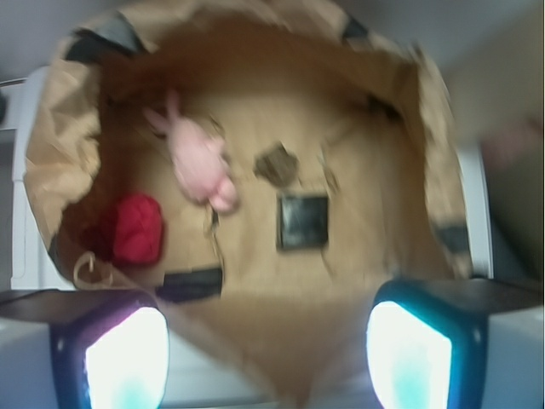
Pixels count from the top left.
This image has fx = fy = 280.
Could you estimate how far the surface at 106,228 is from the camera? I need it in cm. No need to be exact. 19 cm.
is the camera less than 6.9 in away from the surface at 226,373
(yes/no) No.
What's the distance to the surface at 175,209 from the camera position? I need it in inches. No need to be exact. 9 in.
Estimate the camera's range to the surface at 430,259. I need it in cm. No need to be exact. 18 cm.
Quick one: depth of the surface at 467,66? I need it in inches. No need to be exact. 9 in.
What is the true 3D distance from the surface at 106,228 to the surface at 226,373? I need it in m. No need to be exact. 0.15 m.
